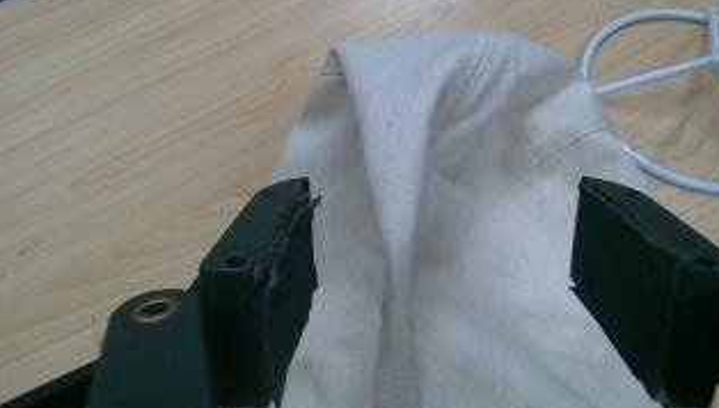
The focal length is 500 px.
> Guess how far the spot at (x=603, y=40) is from the lens.
A) 11.7 inches
B) 6.5 inches
A)
> how far the spot at (x=436, y=143) from the spot at (x=264, y=315)
A) 4.1 inches
B) 8.8 inches
A)
> what depth is the spot at (x=424, y=189) at
A) 1.8 inches
B) 5.6 inches
C) 1.0 inches
D) 3.2 inches
B)
> Need depth of the spot at (x=294, y=37) from the camera.
A) 2.5 inches
B) 7.4 inches
C) 12.8 inches
D) 4.3 inches
C)
> Farther one, the spot at (x=225, y=361) or the spot at (x=154, y=147)?
A) the spot at (x=225, y=361)
B) the spot at (x=154, y=147)
B)
> Depth to the spot at (x=264, y=315), please.
A) 2.9 inches
B) 1.8 inches
C) 0.6 inches
D) 1.1 inches
A)
> Could you check if the spot at (x=436, y=143) is closer to the camera than 9 inches?
A) No
B) Yes
B)
